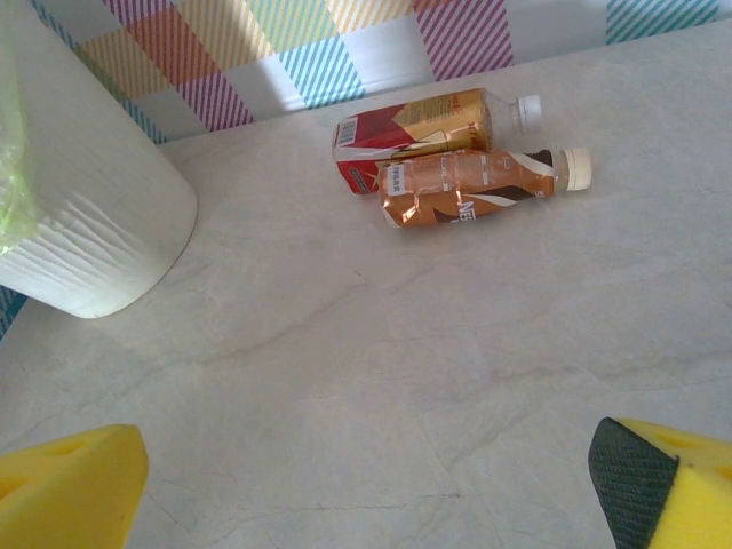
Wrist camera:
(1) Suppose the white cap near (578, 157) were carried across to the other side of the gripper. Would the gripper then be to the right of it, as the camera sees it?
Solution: yes
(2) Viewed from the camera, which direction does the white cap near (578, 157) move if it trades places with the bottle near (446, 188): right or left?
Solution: left
